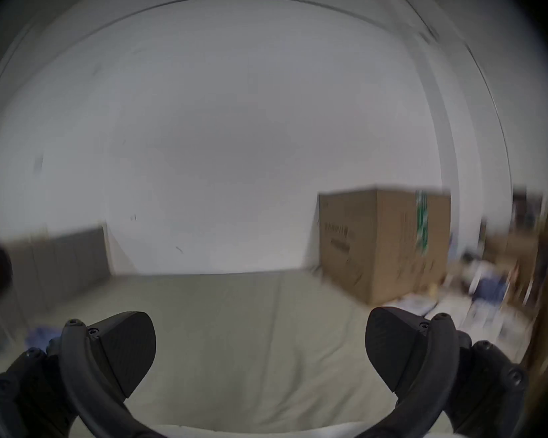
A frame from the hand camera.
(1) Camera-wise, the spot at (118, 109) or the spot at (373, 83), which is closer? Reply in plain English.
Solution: It looks like the spot at (118, 109) is nearer.
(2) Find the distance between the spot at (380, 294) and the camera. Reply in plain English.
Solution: Depth: 67.4 centimeters.
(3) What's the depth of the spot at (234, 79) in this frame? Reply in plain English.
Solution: The spot at (234, 79) sits about 108.8 centimeters away.
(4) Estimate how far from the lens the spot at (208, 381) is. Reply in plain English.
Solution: Somewhere near 33.8 centimeters.
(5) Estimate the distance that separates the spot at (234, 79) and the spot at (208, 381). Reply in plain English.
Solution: Close to 159.3 centimeters.
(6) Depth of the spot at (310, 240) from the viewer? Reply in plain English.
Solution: Estimated at 126.0 centimeters.
